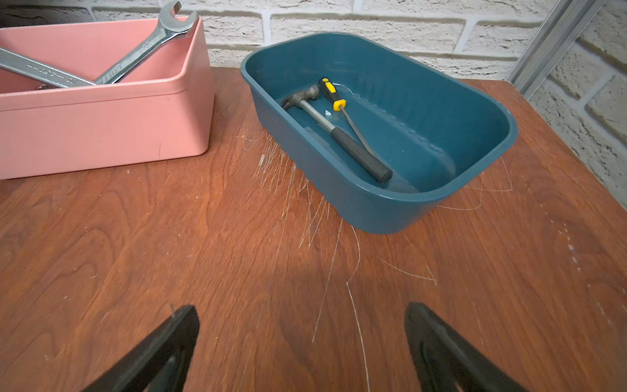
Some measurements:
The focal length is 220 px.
Input: How far would my fingertips travel in a straight line to get to the screwdriver at <327, 89> in millimeters? Answer in a sentence.
Output: From the fingertips, the distance to the screwdriver at <327, 89> comes to 275 mm.
Input: Quick check: fingertips to the hammer at <366, 159>, along the approach axis, how far in millimeters? Answer in a sentence.
Output: Along the tool axis, the hammer at <366, 159> sits beyond the tool tip by 151 mm.
Input: Is the hammer at <366, 159> leftward or rightward of the gripper? Answer in a sentence.
Output: For alignment with the hammer at <366, 159>, the direction of travel is right.
